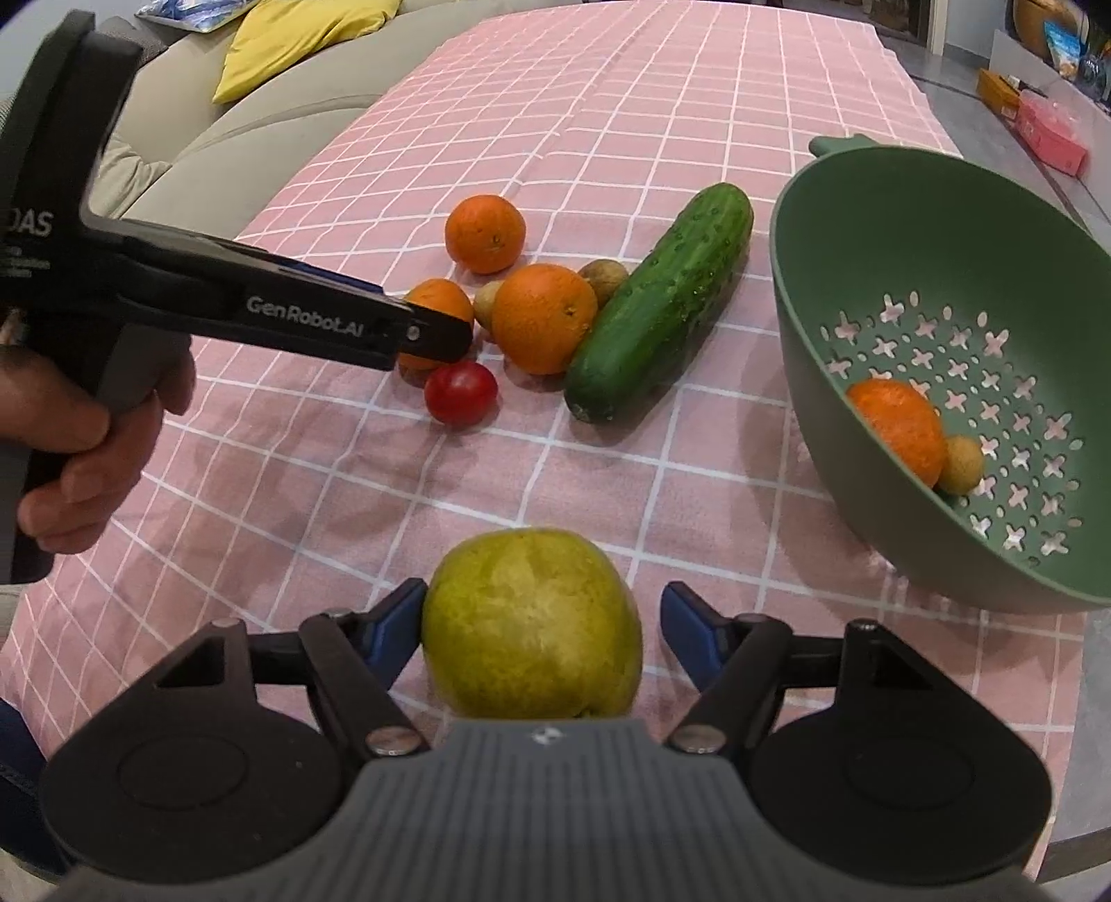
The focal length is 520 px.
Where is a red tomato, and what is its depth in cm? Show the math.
Location: (460, 393)
Endpoints: (426, 404), (496, 386)
Apparent size = sqrt((496 - 426)^2 + (404 - 386)^2) = 72 px
True size: about 3.0 cm
Distance from the camera = focal length * true size / apparent size = 520 * 3.0 / 72 = 21.7 cm
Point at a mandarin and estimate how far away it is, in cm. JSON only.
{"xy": [904, 421], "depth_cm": 14.5}
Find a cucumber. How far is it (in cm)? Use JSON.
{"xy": [650, 330], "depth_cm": 18.8}
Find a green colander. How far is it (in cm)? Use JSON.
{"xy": [916, 267], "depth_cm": 19.2}
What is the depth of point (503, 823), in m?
0.043
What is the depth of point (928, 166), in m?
0.157
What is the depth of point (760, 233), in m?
0.250
